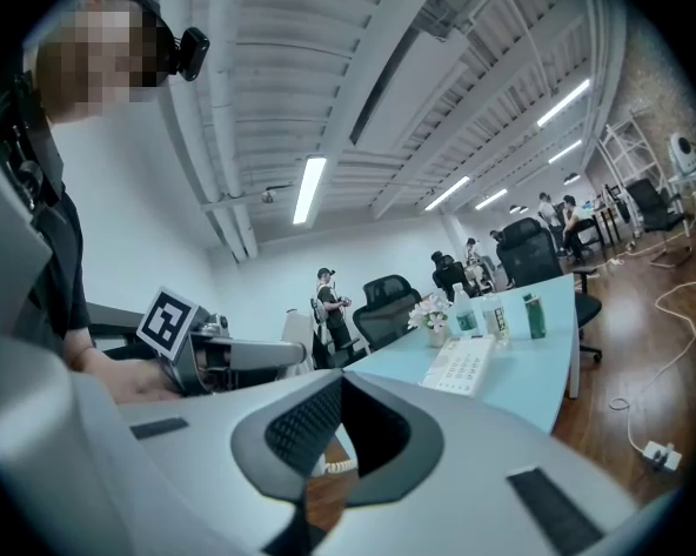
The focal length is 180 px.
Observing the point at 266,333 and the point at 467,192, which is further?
the point at 467,192

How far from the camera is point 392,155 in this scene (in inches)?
100.98

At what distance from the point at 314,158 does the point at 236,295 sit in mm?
2480

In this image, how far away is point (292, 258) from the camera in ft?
10.439

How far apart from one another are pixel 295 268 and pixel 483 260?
4344 millimetres

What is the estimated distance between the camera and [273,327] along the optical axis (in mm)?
2804

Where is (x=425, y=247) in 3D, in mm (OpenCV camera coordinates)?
(1886, -752, 4141)

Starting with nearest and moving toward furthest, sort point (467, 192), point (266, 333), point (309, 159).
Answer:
point (309, 159), point (266, 333), point (467, 192)

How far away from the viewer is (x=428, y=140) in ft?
7.623

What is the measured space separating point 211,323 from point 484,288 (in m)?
3.705

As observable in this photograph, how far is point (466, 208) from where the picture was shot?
475.0 centimetres

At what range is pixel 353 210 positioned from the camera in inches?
149.49

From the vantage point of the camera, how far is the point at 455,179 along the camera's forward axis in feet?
11.695

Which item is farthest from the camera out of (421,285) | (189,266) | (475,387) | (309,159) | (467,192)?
(467,192)

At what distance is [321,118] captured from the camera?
1614mm

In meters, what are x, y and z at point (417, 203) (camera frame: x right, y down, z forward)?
(1.853, -1.963, 4.356)

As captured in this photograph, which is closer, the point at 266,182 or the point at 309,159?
the point at 309,159

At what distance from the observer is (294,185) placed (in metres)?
2.085

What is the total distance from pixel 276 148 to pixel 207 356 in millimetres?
2437

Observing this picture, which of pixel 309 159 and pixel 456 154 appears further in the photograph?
pixel 456 154

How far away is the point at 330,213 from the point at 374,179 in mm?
1129

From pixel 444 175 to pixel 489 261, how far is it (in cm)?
240.2

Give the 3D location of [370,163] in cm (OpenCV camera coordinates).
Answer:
(38.1, -187.1, 262.5)
